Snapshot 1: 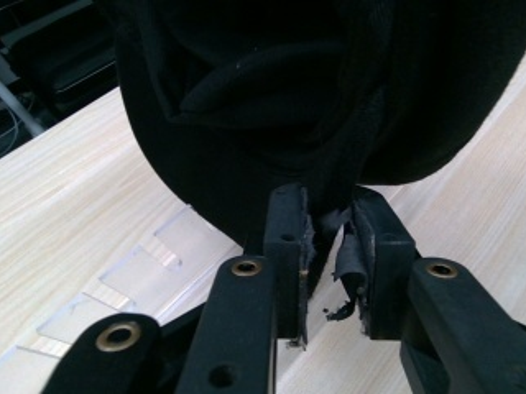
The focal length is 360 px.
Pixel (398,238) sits 7.6cm from the camera.
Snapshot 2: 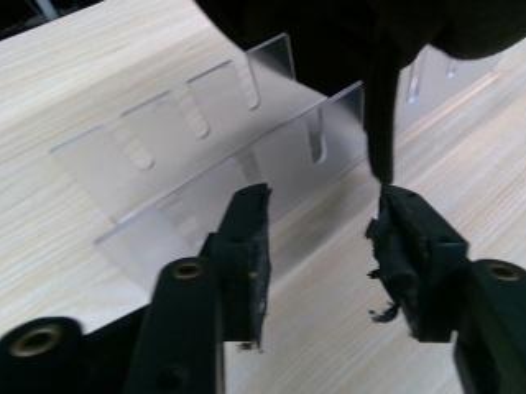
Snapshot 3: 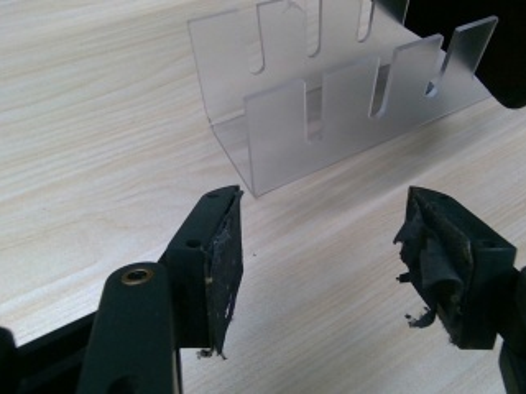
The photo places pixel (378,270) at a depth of 17.4cm.
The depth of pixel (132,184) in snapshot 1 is 36.2cm.
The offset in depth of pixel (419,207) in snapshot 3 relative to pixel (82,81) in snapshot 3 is -17.2cm.
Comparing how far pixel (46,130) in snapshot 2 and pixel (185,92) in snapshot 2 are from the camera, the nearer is pixel (185,92) in snapshot 2.
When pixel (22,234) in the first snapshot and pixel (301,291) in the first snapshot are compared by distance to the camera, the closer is pixel (301,291) in the first snapshot.
